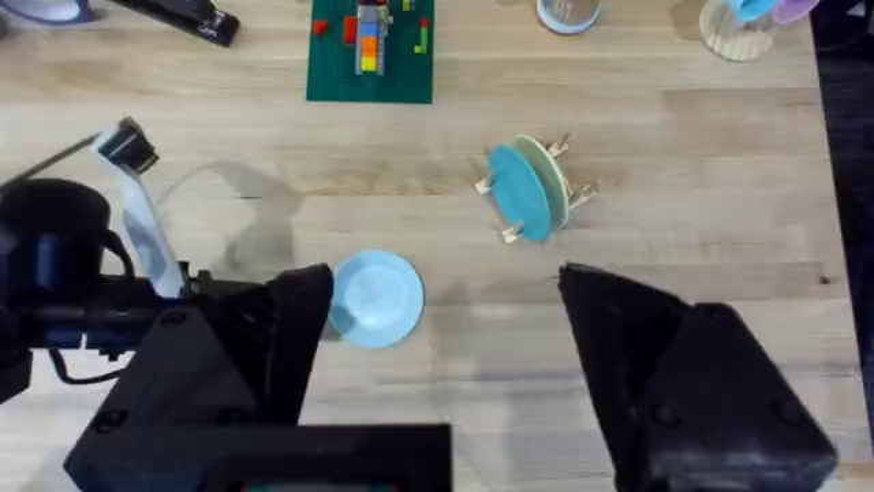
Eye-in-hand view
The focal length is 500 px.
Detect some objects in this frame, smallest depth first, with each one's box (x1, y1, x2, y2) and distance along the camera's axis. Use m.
1. pale green plate: [512, 135, 569, 230], 0.510 m
2. light blue plate: [489, 145, 552, 241], 0.552 m
3. colorful lego brick: [361, 37, 377, 57], 0.572 m
4. colorful lego brick: [359, 22, 378, 37], 0.573 m
5. light blue plate: [329, 250, 423, 348], 0.591 m
6. colorful lego brick: [343, 16, 358, 44], 0.640 m
7. green lego baseplate: [306, 0, 434, 104], 0.640 m

